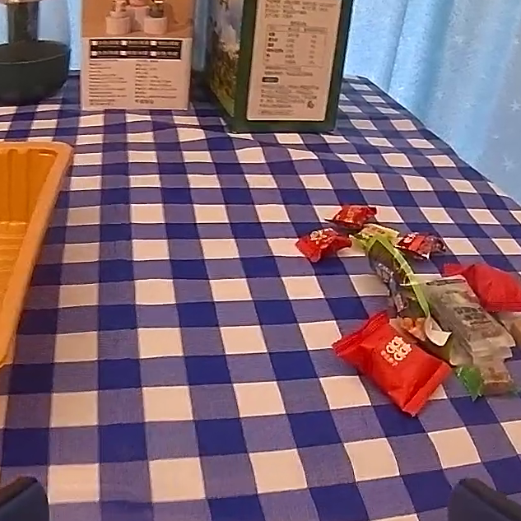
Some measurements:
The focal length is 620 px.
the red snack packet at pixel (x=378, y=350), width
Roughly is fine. 4 centimetres
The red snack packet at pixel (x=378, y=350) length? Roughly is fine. 6 centimetres
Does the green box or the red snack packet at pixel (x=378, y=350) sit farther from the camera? the green box
